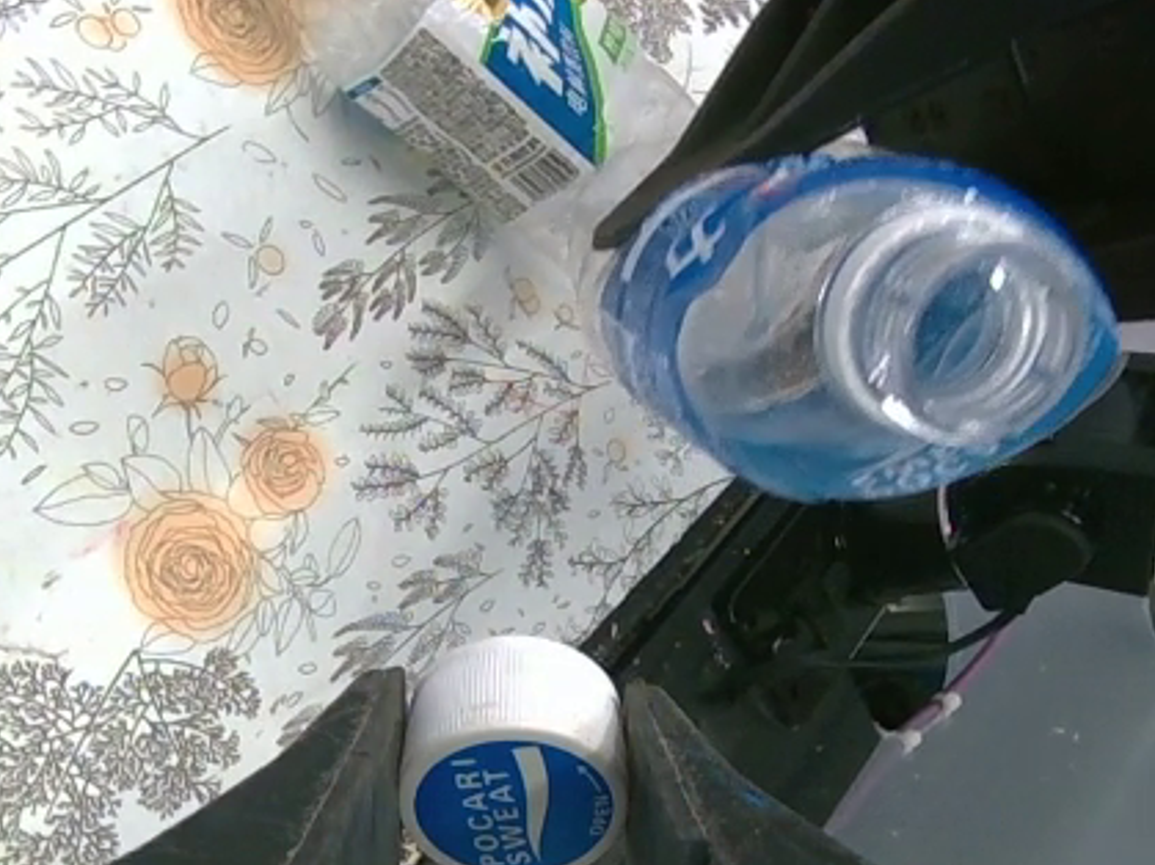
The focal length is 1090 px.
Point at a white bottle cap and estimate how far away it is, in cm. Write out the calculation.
Location: (514, 797)
Opposite edges: (403, 760), (621, 760)
Span in pixels = 621 - 403 = 218 px
Real span: about 2.6 cm
Distance = focal length * real span / span in pixels = 1090 * 2.6 / 218 = 13.0 cm
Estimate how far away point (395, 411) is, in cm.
35.4
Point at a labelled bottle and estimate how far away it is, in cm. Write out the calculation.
Location: (864, 323)
Opposite edges: (661, 415), (1051, 220)
Span in pixels = sqrt((1051 - 661)^2 + (415 - 220)^2) = 436 px
Real span: about 6.1 cm
Distance = focal length * real span / span in pixels = 1090 * 6.1 / 436 = 15.2 cm
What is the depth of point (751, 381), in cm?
15.9
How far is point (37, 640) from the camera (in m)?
0.280
